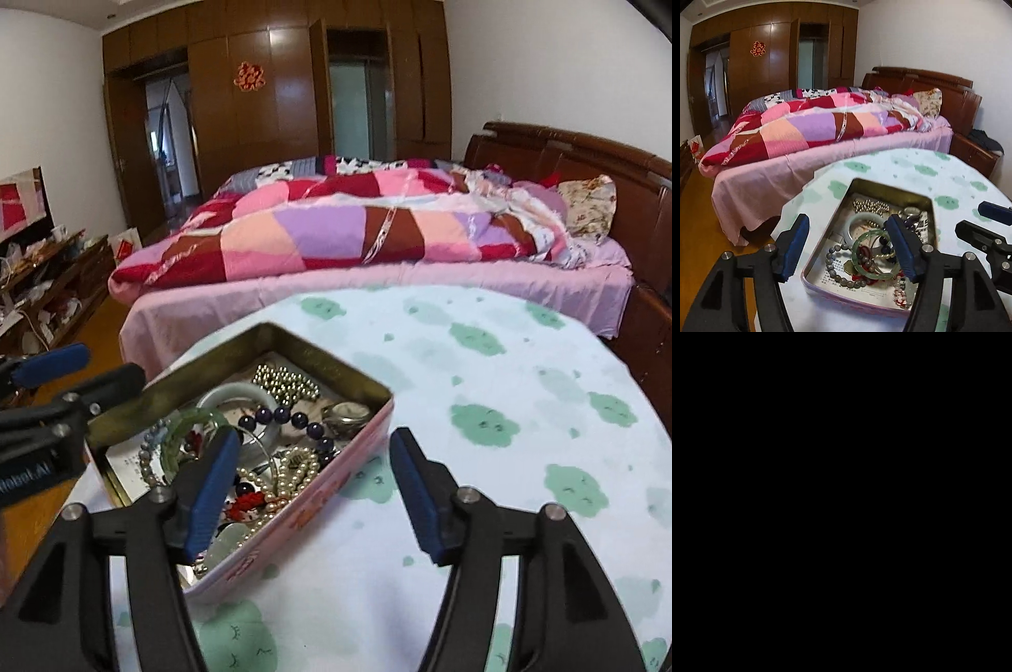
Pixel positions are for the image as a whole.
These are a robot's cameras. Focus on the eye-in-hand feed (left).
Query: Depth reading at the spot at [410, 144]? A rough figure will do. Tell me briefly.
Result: Maybe 110 in.
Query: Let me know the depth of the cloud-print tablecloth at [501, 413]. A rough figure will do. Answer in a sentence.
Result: I'd estimate 10 in.
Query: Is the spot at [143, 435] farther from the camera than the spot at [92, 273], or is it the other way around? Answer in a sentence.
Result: My answer is the spot at [92, 273].
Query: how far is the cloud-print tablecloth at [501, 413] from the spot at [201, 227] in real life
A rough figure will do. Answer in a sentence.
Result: My estimate is 44 in.
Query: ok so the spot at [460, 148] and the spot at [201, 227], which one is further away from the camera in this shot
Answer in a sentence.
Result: I think the spot at [460, 148].
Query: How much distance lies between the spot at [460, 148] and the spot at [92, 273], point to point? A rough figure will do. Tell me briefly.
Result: roughly 138 in
